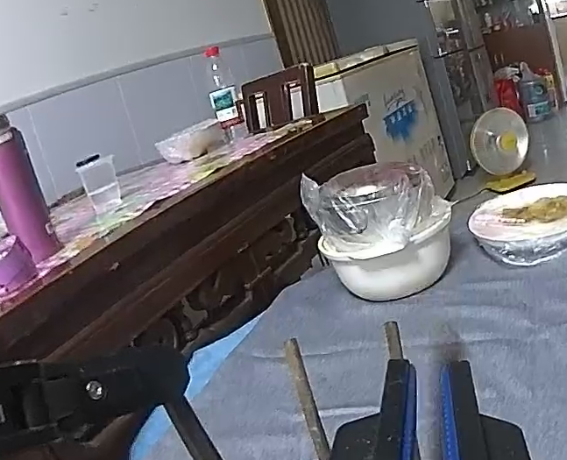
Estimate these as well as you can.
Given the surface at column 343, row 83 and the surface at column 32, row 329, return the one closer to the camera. The surface at column 32, row 329.
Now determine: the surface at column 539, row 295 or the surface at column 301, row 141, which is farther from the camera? The surface at column 301, row 141.
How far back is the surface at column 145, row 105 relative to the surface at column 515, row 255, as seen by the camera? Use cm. 134.0 cm.
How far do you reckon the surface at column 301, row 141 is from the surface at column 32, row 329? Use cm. 59.2 cm.
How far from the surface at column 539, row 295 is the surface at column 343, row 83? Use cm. 147.3 cm.
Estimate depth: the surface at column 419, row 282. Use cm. 66.3 cm.
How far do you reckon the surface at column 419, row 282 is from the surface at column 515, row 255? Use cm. 12.9 cm.
